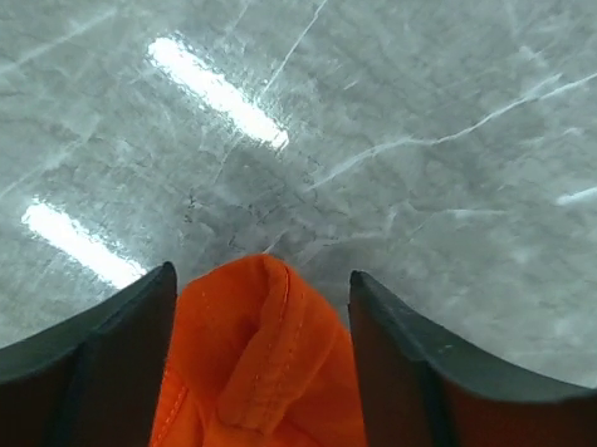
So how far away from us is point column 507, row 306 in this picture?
roughly 20.3 centimetres

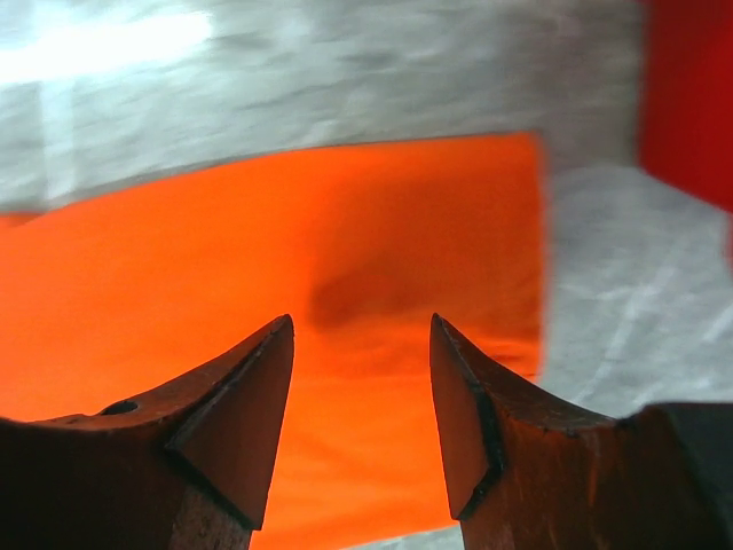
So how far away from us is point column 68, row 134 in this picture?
roughly 14.4 centimetres

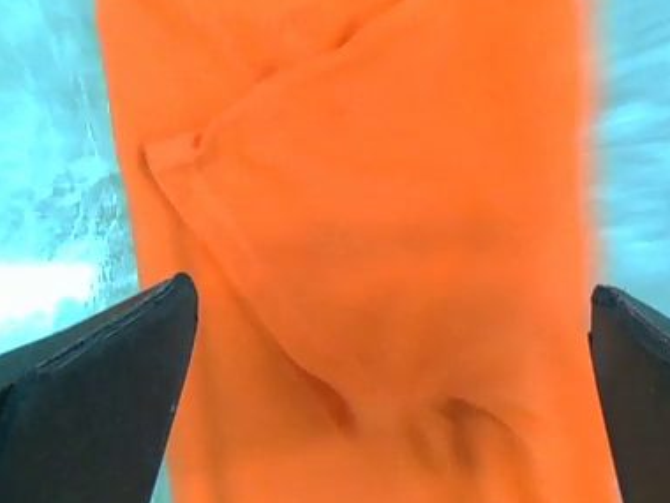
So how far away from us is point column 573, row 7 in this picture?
roughly 35.2 centimetres

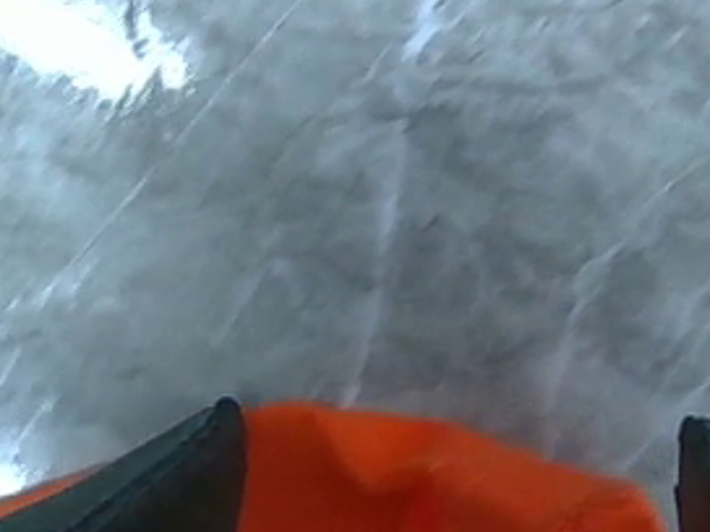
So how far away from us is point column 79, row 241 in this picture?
roughly 15.4 centimetres

